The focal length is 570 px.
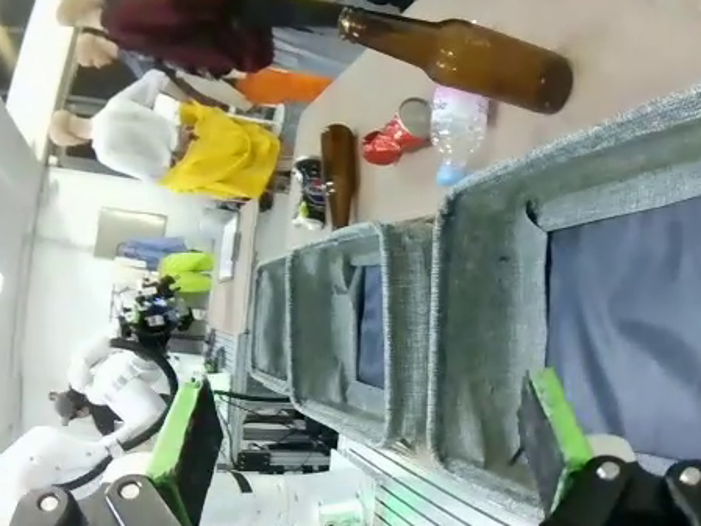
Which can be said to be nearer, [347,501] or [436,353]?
[436,353]

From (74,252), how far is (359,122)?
15.305ft

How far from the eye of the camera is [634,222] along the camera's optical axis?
13.69 inches

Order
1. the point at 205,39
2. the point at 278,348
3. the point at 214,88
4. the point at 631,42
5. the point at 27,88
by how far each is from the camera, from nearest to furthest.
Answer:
the point at 631,42 → the point at 278,348 → the point at 205,39 → the point at 214,88 → the point at 27,88

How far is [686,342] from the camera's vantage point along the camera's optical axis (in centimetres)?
30.0

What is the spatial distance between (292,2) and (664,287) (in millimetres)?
2032

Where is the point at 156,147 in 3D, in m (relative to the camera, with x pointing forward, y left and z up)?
(2.421, 0.874, 0.515)

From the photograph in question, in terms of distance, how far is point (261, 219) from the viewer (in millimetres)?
2691

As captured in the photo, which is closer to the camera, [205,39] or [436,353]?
[436,353]

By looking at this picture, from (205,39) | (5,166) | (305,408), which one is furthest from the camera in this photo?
(5,166)

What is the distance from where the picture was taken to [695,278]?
29.7cm

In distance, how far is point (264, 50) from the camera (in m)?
2.06

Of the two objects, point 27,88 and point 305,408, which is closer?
point 305,408

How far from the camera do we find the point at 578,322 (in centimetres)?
39.4

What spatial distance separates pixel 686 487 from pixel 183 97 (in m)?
2.77

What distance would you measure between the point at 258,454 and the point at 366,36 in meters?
2.38

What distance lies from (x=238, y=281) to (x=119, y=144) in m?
0.83

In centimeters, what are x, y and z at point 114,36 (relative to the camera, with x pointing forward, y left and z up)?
(183.6, 86.4, 81.9)

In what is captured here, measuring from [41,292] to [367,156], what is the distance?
189.42 inches

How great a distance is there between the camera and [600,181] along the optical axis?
36.8cm

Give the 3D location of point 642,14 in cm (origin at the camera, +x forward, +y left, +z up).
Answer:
(34.9, -21.4, 18.0)

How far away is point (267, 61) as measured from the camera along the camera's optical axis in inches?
83.63

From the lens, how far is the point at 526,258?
0.45 meters
